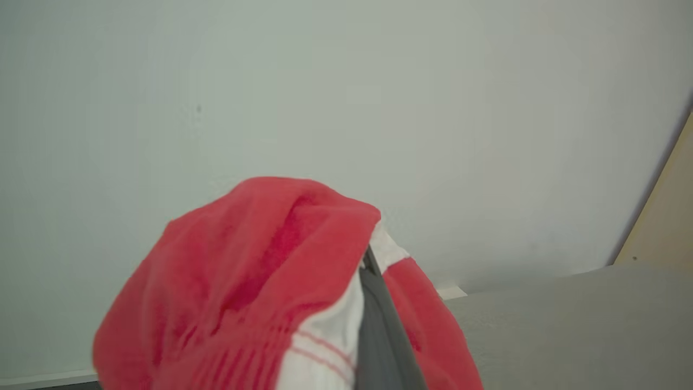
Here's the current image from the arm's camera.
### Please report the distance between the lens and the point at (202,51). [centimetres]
37.0 centimeters

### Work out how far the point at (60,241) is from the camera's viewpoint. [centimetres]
42.3 centimeters

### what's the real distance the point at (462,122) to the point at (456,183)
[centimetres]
12.9 centimeters

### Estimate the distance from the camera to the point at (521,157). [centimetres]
58.7 centimeters

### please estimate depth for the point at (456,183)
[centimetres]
57.3 centimeters

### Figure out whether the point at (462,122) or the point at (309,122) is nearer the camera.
the point at (309,122)

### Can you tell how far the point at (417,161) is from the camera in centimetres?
52.8 centimeters

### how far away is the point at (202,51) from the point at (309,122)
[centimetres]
18.1 centimeters

